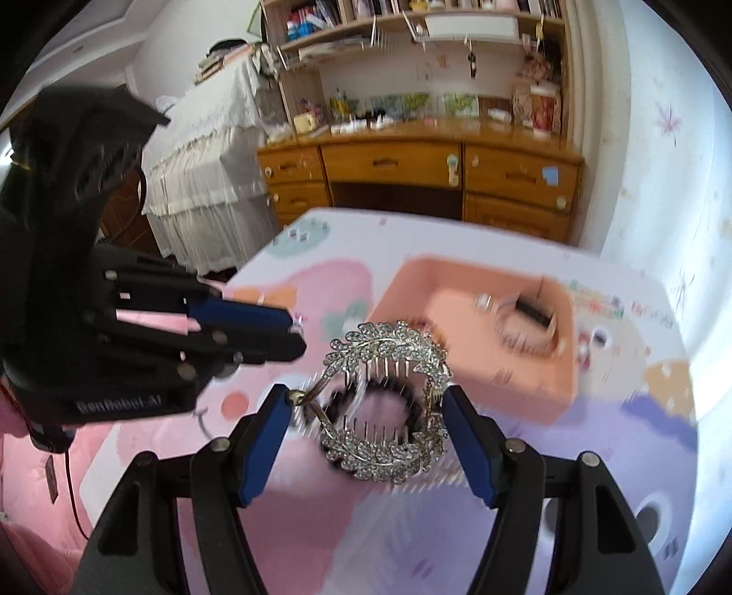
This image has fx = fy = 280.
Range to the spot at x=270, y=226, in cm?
126.2
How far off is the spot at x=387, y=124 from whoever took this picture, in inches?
30.9
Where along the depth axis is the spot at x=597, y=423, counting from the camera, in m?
0.169
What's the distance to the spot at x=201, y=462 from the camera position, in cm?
6.2
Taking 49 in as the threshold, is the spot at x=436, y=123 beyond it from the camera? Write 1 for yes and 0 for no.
0
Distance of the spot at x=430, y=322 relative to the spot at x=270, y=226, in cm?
121.1
